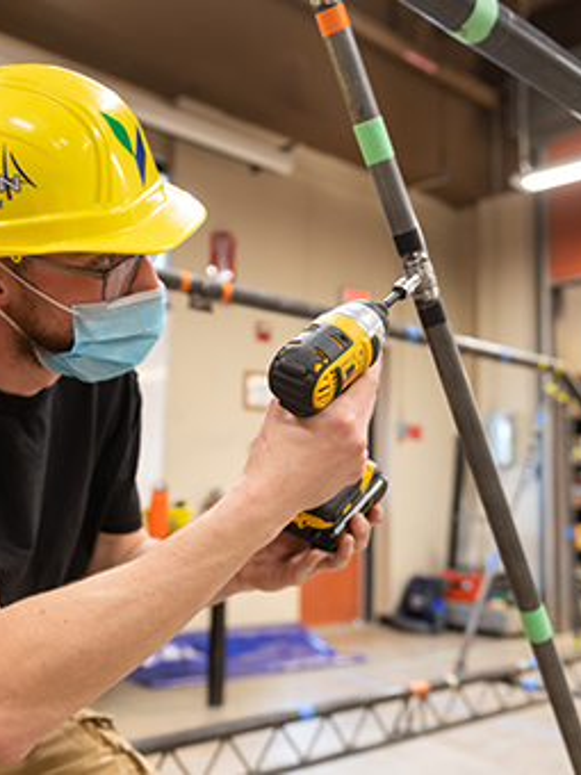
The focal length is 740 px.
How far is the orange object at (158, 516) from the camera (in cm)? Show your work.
Endpoints: (158, 487), (158, 539)
Real span ≈ 27.5 cm
Apparent span = 539 − 487 = 52 px
Distance = focal length × real span / apparent span = 740 × 27.5 / 52 = 391.3 cm
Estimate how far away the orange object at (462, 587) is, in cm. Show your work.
Endpoints: (441, 575), (483, 575)
Real span ≈ 37.9 cm
Apparent span = 483 − 441 = 42 px
Distance = focal length × real span / apparent span = 740 × 37.9 / 42 = 667.8 cm
